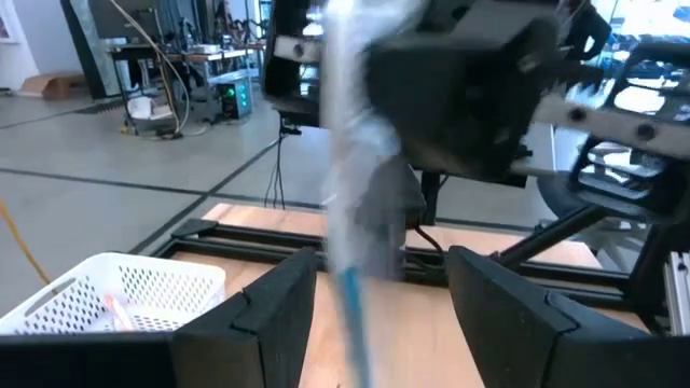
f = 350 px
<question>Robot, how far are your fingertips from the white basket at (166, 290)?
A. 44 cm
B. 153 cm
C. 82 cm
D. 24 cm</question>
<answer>A</answer>
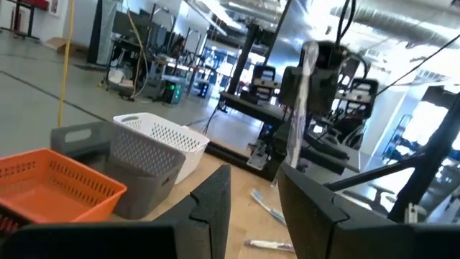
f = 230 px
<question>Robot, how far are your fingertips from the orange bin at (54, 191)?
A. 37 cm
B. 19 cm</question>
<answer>A</answer>
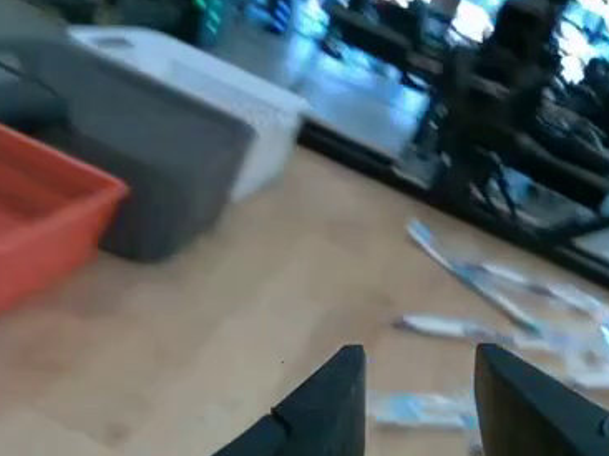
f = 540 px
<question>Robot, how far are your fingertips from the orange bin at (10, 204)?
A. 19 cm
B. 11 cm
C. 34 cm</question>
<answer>C</answer>
